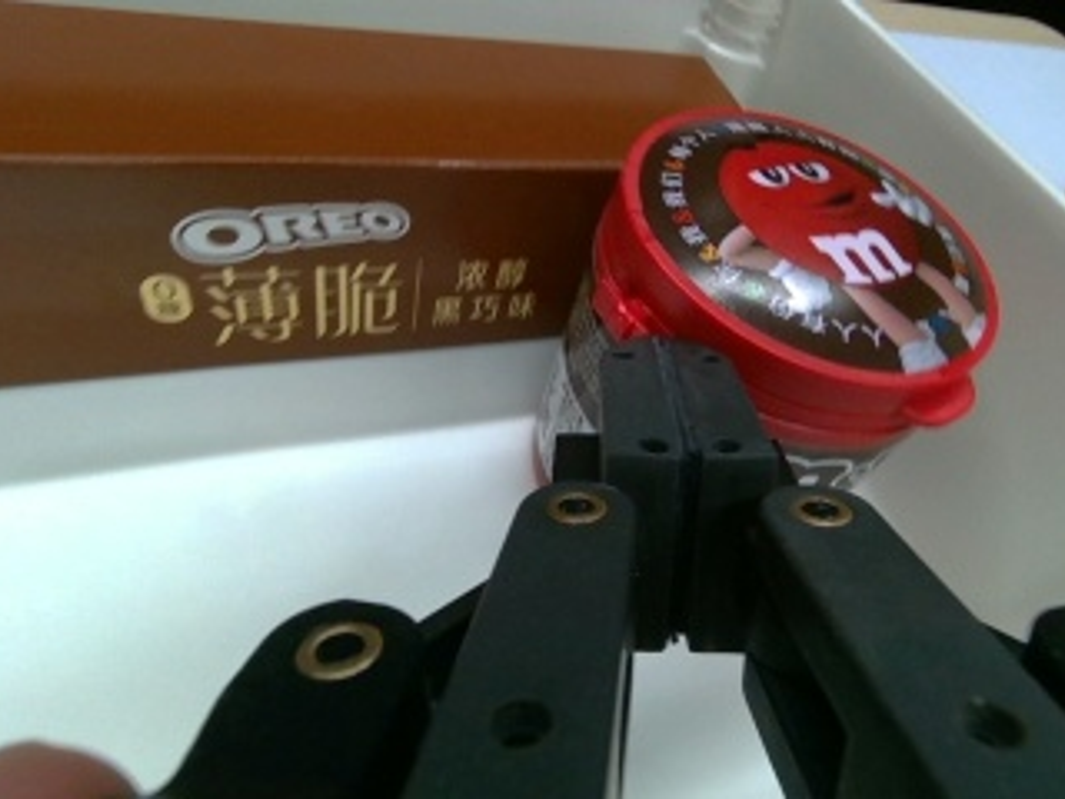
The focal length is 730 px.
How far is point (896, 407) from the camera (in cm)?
10.3
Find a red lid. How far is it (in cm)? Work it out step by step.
Location: (783, 254)
Opposite edges: (619, 184), (976, 363)
Size in pixels = √((976 − 619)² + (363 − 184)²) = 399 px
True size ≈ 6.0 cm
Distance = focal length × true size / size in pixels = 730 × 6.0 / 399 = 11.0 cm
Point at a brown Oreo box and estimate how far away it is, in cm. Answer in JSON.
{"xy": [211, 191], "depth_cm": 12.3}
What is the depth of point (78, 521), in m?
0.130
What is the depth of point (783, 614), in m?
0.068
